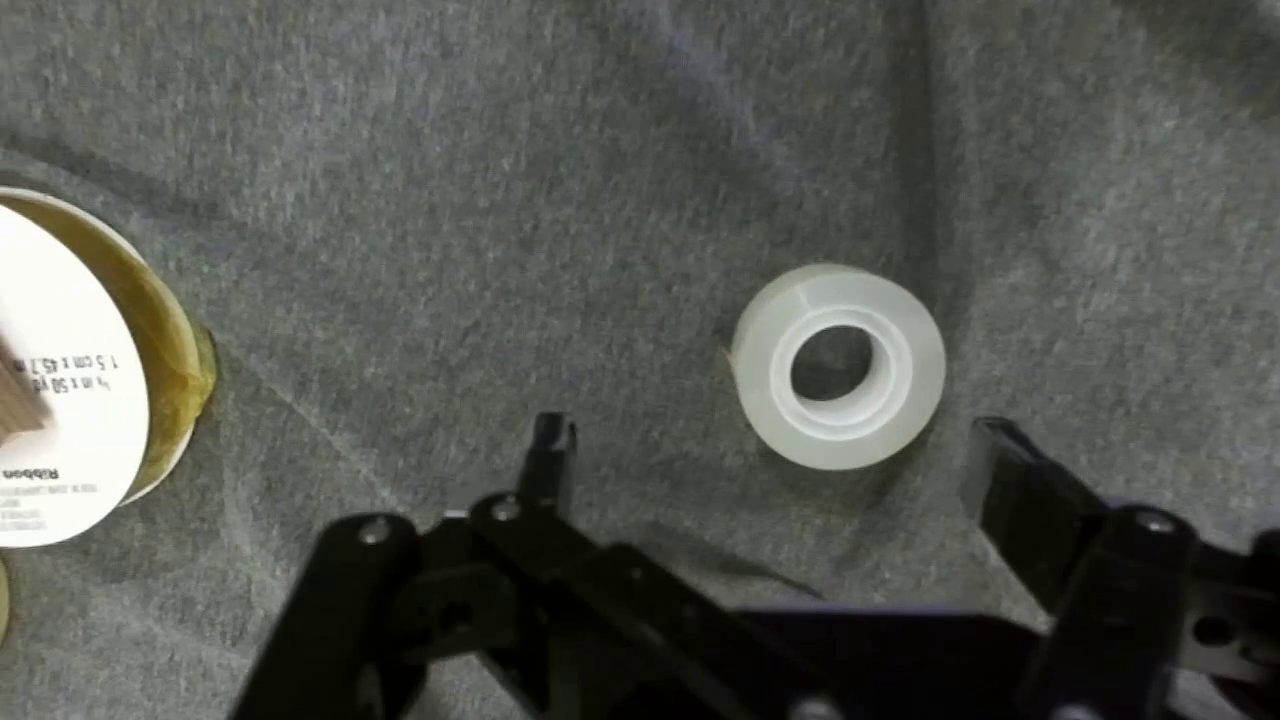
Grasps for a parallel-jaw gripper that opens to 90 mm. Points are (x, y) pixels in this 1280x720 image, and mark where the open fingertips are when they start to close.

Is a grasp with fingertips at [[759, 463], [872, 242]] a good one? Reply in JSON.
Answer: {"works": true}

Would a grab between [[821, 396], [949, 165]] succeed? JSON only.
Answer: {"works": false, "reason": "finger_hits_object"}

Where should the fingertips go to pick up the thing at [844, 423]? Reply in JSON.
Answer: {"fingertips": [[724, 445], [949, 275]]}

